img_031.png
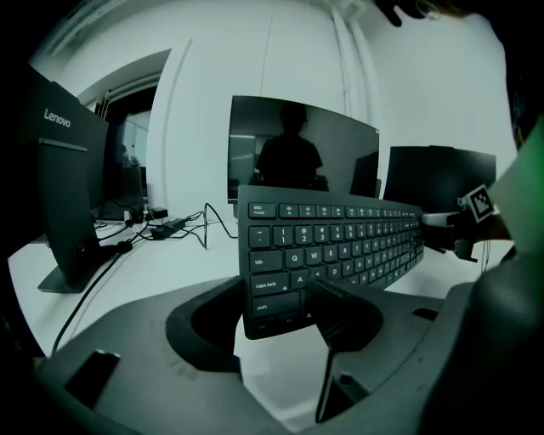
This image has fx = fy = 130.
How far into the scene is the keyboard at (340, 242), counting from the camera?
The depth is 4.1 in.

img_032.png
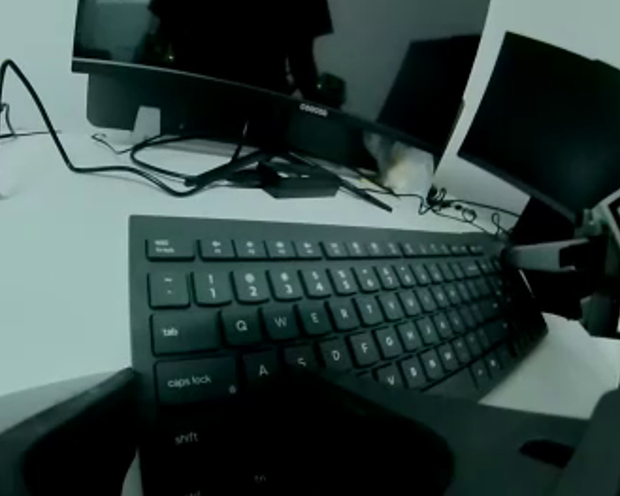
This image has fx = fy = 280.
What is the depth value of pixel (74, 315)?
I'd estimate 4.4 in.

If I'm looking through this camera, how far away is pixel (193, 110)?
Close to 14.8 in.

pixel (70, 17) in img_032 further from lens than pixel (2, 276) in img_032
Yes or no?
yes

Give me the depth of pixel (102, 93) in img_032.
Looks like 11.5 in.

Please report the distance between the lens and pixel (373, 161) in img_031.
Around 17.8 in.

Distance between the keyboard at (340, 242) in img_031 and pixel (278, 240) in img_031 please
roughly 2.2 in

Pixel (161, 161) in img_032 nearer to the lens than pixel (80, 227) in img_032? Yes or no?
no

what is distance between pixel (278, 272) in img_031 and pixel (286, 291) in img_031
0.7 in or so.

